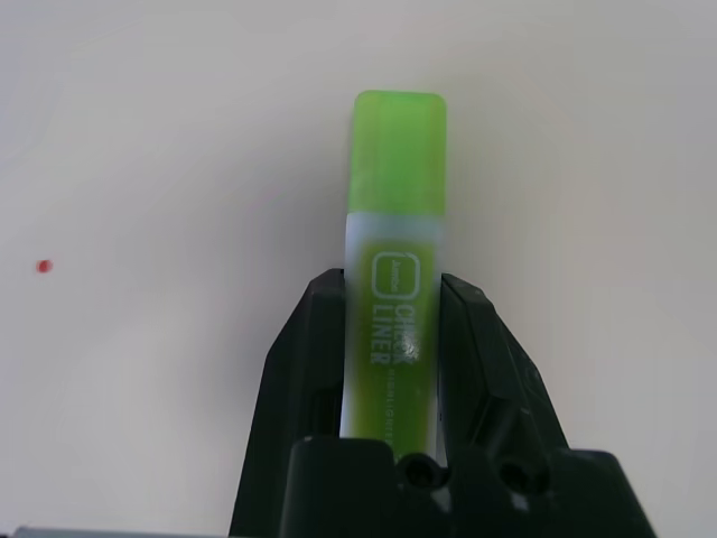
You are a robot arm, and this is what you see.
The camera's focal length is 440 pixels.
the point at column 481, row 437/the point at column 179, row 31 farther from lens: The point at column 179, row 31
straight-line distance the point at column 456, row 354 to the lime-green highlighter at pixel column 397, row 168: 5 centimetres
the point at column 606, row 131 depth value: 12 centimetres
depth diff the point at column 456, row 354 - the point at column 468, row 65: -3 centimetres
